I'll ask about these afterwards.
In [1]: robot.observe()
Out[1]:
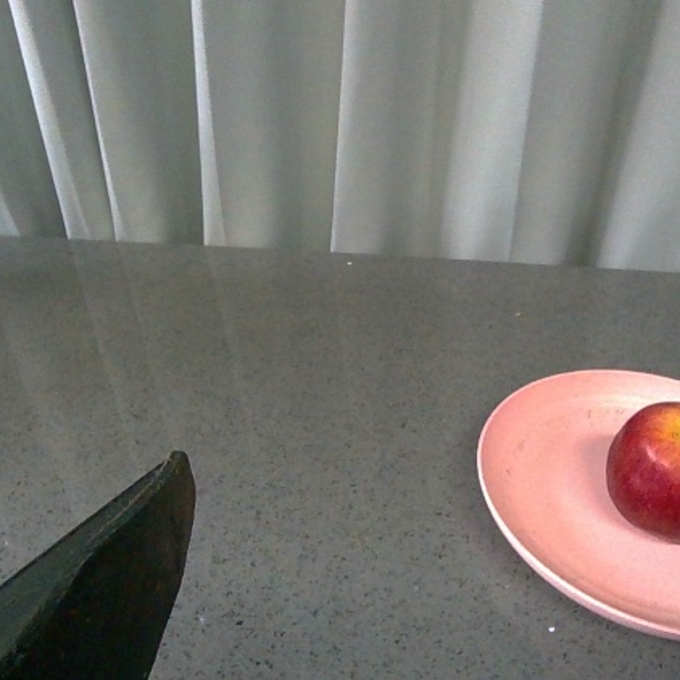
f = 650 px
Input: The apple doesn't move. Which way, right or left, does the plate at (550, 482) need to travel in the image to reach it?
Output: right
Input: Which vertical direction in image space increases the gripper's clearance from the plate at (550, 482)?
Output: up
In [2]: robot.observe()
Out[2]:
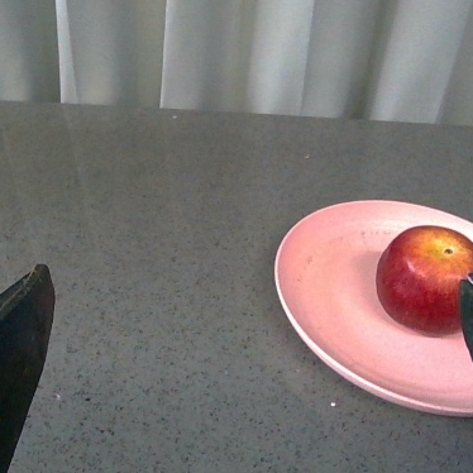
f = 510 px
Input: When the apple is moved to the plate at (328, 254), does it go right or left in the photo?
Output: left
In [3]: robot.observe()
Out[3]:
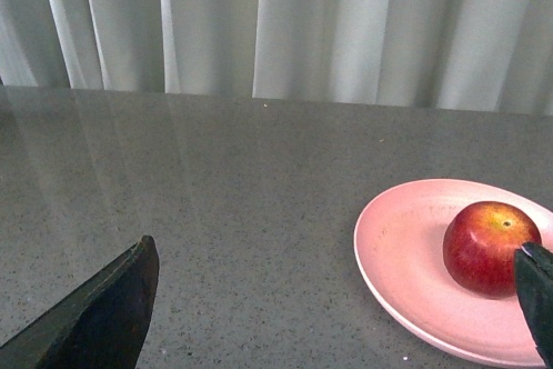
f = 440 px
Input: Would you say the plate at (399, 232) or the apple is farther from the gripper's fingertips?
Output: plate
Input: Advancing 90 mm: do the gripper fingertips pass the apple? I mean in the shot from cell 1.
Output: No.
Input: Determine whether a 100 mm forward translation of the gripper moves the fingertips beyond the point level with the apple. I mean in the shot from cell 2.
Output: No.
